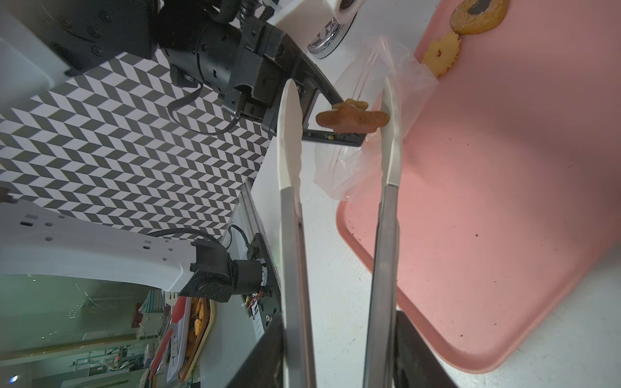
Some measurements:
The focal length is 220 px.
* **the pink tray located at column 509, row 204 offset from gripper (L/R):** Right by 14 cm
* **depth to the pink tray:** 17 cm
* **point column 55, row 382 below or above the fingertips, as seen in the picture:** Below
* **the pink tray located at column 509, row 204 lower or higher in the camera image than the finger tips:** Higher
